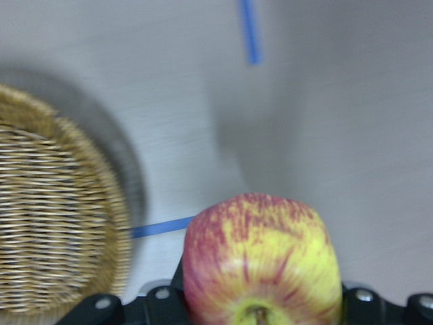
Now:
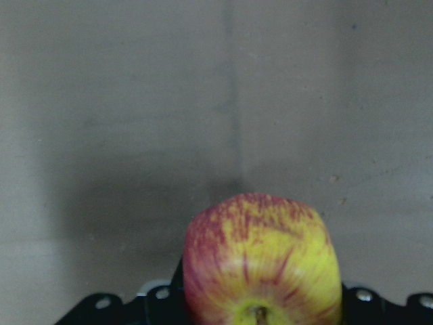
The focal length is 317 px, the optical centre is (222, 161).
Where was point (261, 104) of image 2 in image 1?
out of view
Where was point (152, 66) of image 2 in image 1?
out of view
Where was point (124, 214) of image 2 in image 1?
out of view
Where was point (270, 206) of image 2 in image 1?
moved
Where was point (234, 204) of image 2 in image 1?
moved
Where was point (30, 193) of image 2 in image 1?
[418, 118]
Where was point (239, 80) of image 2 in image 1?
out of view
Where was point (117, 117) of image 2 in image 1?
out of view
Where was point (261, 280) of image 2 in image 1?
moved
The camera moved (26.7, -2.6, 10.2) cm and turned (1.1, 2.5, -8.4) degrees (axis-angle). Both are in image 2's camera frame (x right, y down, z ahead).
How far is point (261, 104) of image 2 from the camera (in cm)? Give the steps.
Same point in image 1: out of view, so can't triangulate
Estimated depth ≈ 16.5 cm
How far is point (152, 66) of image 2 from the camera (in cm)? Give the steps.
Same point in image 1: out of view, so can't triangulate
Estimated depth ≈ 16.1 cm
